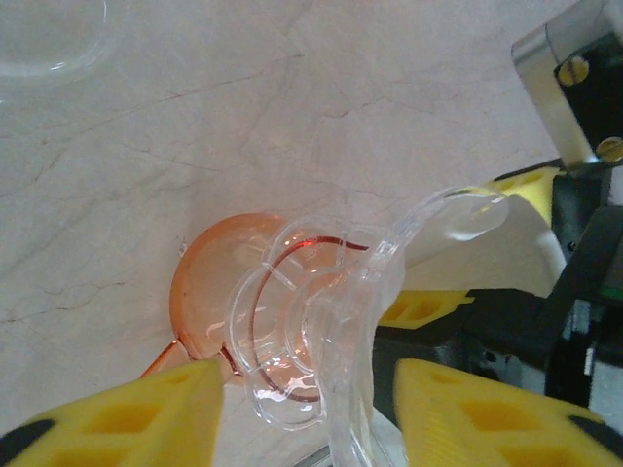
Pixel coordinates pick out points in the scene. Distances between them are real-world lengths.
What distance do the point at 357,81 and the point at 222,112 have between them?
12.0 cm

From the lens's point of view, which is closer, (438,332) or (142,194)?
(438,332)

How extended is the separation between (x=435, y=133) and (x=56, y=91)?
0.958 feet

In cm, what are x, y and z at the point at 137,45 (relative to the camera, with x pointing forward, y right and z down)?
(21.6, -9.6, -10.8)

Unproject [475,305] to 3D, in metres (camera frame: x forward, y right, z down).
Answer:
(0.102, 0.046, 0.019)

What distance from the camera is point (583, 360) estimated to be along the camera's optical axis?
9.4 centimetres

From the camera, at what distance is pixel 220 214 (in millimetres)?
240

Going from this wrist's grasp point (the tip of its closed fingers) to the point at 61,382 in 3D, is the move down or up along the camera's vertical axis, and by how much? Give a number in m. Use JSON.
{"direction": "down", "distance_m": 0.040}

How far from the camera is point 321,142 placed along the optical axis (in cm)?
28.2

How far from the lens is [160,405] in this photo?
0.068m

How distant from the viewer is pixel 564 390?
94 mm

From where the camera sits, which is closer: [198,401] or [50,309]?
[198,401]

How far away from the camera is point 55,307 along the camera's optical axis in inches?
7.57

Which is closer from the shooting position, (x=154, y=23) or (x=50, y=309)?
(x=50, y=309)

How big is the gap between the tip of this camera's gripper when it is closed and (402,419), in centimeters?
2.4

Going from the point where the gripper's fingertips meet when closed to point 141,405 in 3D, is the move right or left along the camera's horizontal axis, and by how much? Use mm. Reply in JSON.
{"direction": "left", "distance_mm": 31}

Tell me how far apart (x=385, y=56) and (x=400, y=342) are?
282 mm

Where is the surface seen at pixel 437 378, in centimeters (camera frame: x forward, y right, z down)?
(7.8, 2.7, 3.0)

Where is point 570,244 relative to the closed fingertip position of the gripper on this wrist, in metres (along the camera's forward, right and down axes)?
(0.066, 0.110, -0.031)

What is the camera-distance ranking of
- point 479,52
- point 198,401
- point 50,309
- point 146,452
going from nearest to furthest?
1. point 146,452
2. point 198,401
3. point 50,309
4. point 479,52

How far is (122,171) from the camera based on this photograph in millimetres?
210

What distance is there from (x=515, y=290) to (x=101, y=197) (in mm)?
199

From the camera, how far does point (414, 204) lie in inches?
13.08

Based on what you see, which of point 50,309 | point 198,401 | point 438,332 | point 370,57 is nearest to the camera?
point 198,401

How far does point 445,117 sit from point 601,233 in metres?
0.277

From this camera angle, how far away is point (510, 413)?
69mm

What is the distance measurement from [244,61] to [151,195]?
0.356 ft
